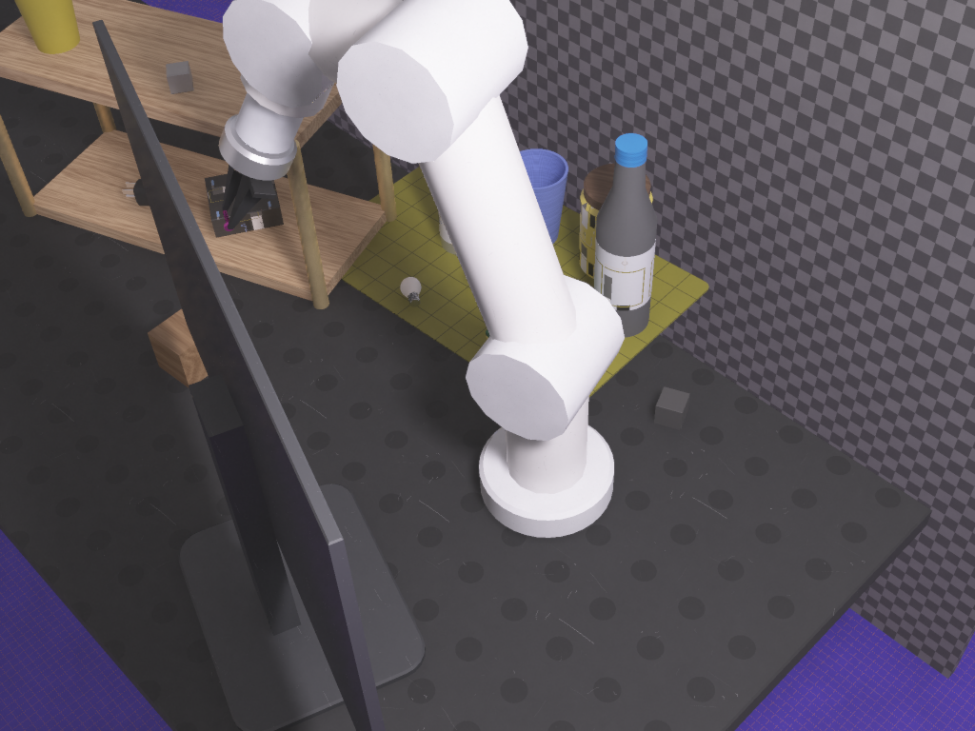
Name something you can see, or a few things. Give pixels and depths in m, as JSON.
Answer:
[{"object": "cube", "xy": [671, 408], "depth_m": 1.180}, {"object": "block", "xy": [179, 77], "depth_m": 1.228}]

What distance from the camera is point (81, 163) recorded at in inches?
59.03

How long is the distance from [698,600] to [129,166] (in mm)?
881

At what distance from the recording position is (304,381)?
1260 millimetres

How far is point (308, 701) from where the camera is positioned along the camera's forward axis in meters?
1.003

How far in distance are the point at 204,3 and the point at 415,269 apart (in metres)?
2.205

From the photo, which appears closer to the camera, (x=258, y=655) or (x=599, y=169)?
(x=258, y=655)

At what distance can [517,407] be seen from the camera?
1.004 meters

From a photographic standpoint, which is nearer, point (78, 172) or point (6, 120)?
point (78, 172)

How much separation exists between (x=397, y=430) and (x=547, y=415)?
261 millimetres

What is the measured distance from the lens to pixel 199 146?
1542 millimetres

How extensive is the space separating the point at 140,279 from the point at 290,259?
17.4 centimetres

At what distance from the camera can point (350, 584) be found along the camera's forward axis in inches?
24.30

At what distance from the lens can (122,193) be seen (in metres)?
1.455

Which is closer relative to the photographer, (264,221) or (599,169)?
(599,169)

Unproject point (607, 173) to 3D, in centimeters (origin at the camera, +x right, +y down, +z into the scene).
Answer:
(12.8, -20.4, 128.7)

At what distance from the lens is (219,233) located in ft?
4.560

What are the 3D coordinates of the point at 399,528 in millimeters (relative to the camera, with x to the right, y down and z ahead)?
(-82, 152, 1129)
